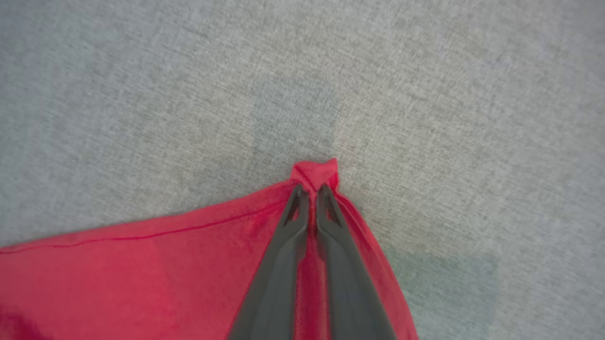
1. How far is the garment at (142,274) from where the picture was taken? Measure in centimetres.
8.9 cm
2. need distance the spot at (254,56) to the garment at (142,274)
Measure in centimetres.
9.2 cm
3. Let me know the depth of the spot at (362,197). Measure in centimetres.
8.4 cm
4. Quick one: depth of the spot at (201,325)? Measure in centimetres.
9.1 cm
